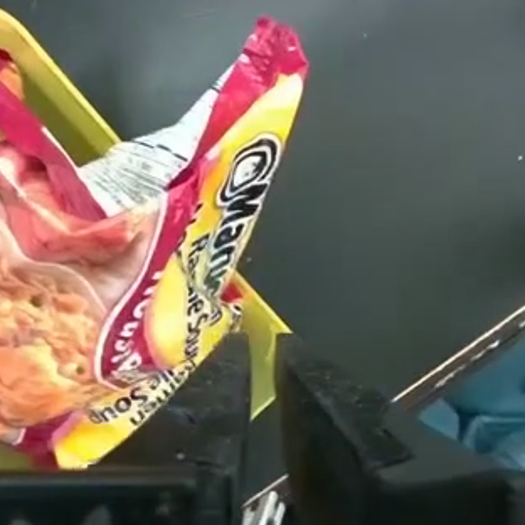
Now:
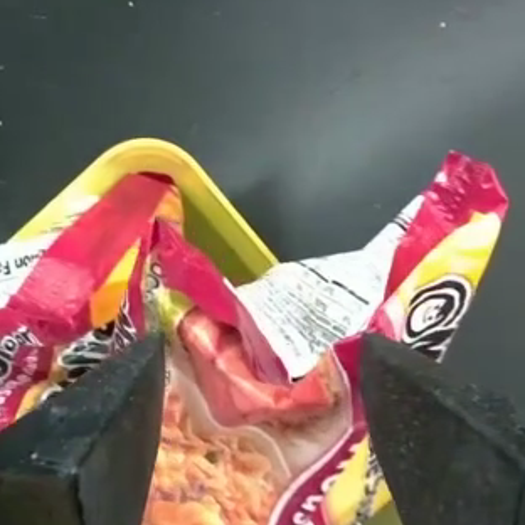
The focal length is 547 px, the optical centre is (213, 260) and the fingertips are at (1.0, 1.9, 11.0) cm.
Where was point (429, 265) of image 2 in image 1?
[244, 124]
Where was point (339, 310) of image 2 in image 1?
[161, 169]
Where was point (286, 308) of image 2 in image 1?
[120, 180]
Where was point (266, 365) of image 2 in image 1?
[80, 205]
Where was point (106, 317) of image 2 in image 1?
out of view
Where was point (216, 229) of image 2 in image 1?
[58, 109]
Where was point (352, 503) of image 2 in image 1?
[177, 341]
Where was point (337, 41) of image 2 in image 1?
out of view
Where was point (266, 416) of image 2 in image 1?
[72, 253]
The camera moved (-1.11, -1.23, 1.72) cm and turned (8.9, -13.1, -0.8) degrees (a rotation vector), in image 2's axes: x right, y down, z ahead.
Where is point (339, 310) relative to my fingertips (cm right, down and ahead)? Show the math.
In image 1: (161, 169)
Lens distortion: small
Without the rotation = (161, 169) rotated by (-8.9, 13.1, 0.8) degrees = (287, 255)
Disparity in y = 255 - 310 = -55 px
Pixels from centre = 255 - 260 = -5 px
Depth = (focal length * move down - pixels from centre * move ahead) / disparity = (547 * (-1.23) - (-5) * 1.72) / (-55) = (-672.81 - (-8.6)) / (-55) = -664.21 / (-55) = 12.1 cm
Right of the camera = (x - centre x) * depth / focal length = (339 - 213) * 12.1 / 547 = 2.8 cm
Down from the camera = (y - centre y) * depth / focal length = (310 - 260) * 12.1 / 547 = 1.1 cm
From the fingertips = (right, down, depth) - fingertips = (2.8, 1.1, 12.1) - (1.0, 1.9, 11.0) = (1.8, -0.8, 1.1) cm
Between the fingers? maybe
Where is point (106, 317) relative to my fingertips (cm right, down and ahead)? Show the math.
In image 1: out of view, so can't triangulate
Depth ~ 12.3 cm
Right of the camera = (x - centre x) * depth / focal length = (106 - 213) * 12.3 / 547 = -2.4 cm
Down from the camera = (y - centre y) * depth / focal length = (317 - 260) * 12.3 / 547 = 1.3 cm
From the fingertips = (right, down, depth) - fingertips = (-2.4, 1.3, 12.3) - (1.0, 1.9, 11.0) = (-3.4, -0.6, 1.3) cm
Between the fingers? maybe
